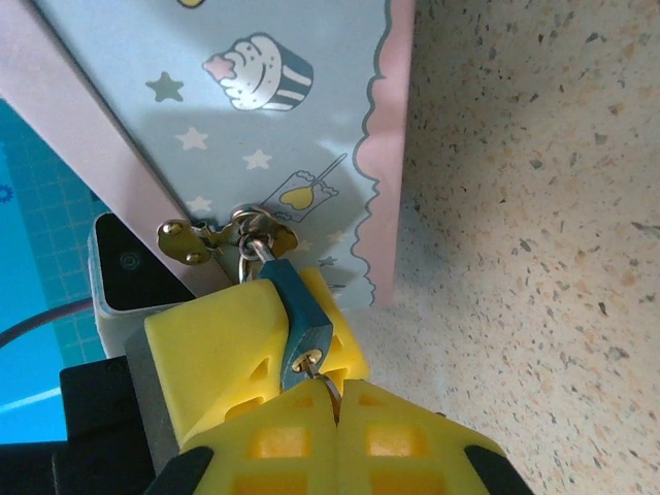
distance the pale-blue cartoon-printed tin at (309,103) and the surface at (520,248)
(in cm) 8.3 centimeters.
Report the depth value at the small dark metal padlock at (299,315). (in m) 0.093 meters.
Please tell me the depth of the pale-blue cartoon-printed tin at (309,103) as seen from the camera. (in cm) 8.8 centimeters.
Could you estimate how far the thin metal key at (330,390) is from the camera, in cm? 8.4 centimeters.
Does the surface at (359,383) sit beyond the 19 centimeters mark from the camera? No.
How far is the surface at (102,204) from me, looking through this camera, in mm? 670 millimeters.
